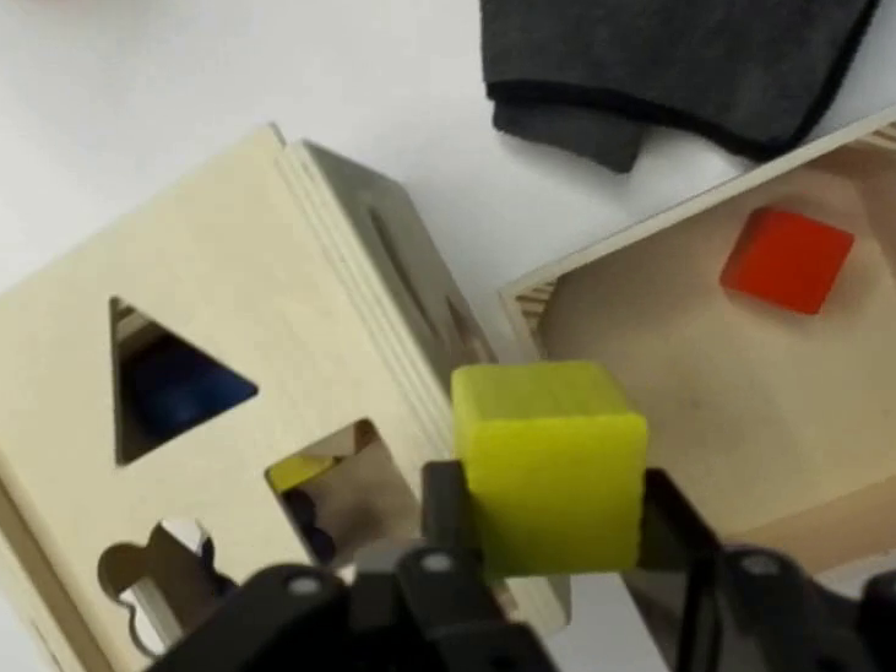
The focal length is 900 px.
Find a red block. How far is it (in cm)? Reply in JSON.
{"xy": [789, 260], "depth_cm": 29.9}
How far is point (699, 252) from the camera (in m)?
0.334
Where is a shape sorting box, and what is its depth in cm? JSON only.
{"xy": [237, 248], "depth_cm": 23.7}
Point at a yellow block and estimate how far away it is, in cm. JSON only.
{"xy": [555, 486], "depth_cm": 15.6}
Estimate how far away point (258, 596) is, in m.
0.117
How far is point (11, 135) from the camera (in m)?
0.385
